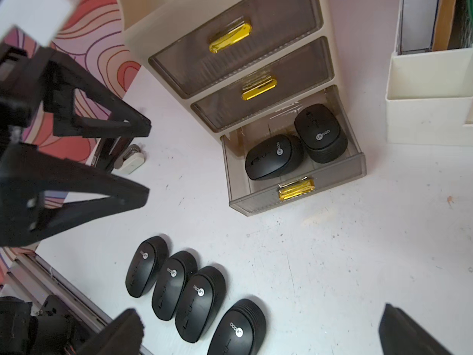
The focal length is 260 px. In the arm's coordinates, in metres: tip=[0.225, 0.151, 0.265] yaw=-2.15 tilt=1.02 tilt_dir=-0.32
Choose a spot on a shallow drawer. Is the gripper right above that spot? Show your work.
Shallow drawer: at (254, 197)
Spot straight below the gripper: (347, 327)
Gap right in the image ≈ -0.098 m
Gap up in the image ≈ 0.148 m
Image right, in the arm's axes = (cos(yaw), sin(yaw)) = (cos(-2.15), sin(-2.15)) = (-0.547, -0.837)
Image up, in the arm's axes = (-sin(yaw), cos(yaw)) = (0.837, -0.547)
Move = gap right · image right + gap up · image up = -0.098 · (-0.547, -0.837) + 0.148 · (0.837, -0.547) = (0.177, 0.001) m
Goal = tip + move = (0.225, 0.151) + (0.177, 0.001) = (0.402, 0.152) m
Distance to move = √(0.177² + 0.001²) = 0.177 m
Lined up (within 0.02 m)? 0.177 ≥ 0.02, so no
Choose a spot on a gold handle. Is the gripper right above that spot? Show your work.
Gold handle: at (239, 32)
Spot straight below the gripper: (347, 327)
Gap right in the image ≈ -0.056 m
Gap up in the image ≈ 0.269 m
Image right, in the arm's axes = (cos(yaw), sin(yaw)) = (cos(-2.15), sin(-2.15)) = (-0.547, -0.837)
Image up, in the arm's axes = (-sin(yaw), cos(yaw)) = (0.837, -0.547)
Move = gap right · image right + gap up · image up = -0.056 · (-0.547, -0.837) + 0.269 · (0.837, -0.547) = (0.256, -0.100) m
Goal = tip + move = (0.225, 0.151) + (0.256, -0.100) = (0.481, 0.051) m
Distance to move = √(0.256² + (-0.100)²) = 0.275 m
Lined up (within 0.02 m)? 0.275 ≥ 0.02, so no
